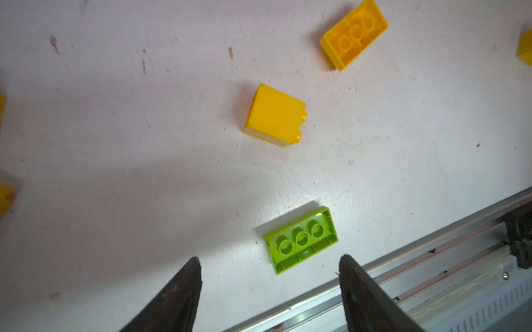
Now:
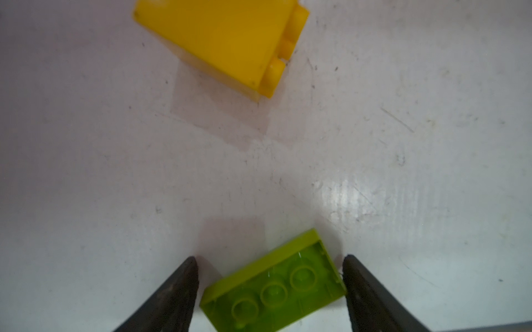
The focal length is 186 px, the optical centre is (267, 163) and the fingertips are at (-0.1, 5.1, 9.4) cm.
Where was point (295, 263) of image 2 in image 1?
[314, 221]
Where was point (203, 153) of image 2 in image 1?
[258, 177]
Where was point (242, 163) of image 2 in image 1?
[278, 178]
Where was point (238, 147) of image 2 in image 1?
[275, 171]
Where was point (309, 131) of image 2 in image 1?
[308, 156]
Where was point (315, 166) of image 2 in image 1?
[314, 173]
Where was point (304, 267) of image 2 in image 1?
[318, 224]
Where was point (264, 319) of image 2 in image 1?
[297, 253]
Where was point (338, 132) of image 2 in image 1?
[321, 154]
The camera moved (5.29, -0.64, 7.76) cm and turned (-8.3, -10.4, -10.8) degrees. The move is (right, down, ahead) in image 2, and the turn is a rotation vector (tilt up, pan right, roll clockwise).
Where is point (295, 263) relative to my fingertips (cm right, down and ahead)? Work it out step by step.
In image 1: (314, 221)
Lens distortion: small
With the camera's turn undone = (314, 221) rotated by (8.3, 10.4, 10.8) degrees = (340, 206)
Parallax in y = 206 - 263 = -57 px
Pixels from centre = 206 - 163 = 43 px
Depth = (focal length * move down - pixels from centre * move ahead) / parallax = (186 * (-0.64) - 43 * 7.76) / (-57) = (-119.04 - 333.68) / (-57) = -452.72 / (-57) = 7.9 cm
Right of the camera ≈ 1.2 cm
Down from the camera ≈ 4.0 cm
Offset = (right, down, depth) - fingertips = (1.2, 4.0, 7.9) - (-0.1, 5.1, 9.4) = (1.3, -1.1, -1.5) cm
Would the fingertips close on that exact spot? maybe
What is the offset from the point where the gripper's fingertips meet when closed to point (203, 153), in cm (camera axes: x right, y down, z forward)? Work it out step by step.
In image 1: (258, 177)
Lens distortion: small
With the camera's turn undone = (258, 177) rotated by (8.3, 10.4, 10.8) degrees = (292, 151)
Parallax in x = 292 - 203 = 89 px
Pixels from centre = 292 - 267 = 25 px
Depth = (focal length * move right - pixels from centre * move ahead) / parallax = (186 * 5.29 - 25 * 7.76) / 89 = (983.94 - 194) / 89 = 789.94 / 89 = 8.9 cm
Right of the camera = (x - centre x) * depth / focal length = (203 - 267) * 8.9 / 186 = -3.1 cm
Down from the camera = (y - centre y) * depth / focal length = (153 - 163) * 8.9 / 186 = -0.5 cm
Offset = (right, down, depth) - fingertips = (-3.1, -0.5, 8.9) - (-0.1, 5.1, 9.4) = (-3.0, -5.6, -0.5) cm
Would the fingertips close on that exact spot? no
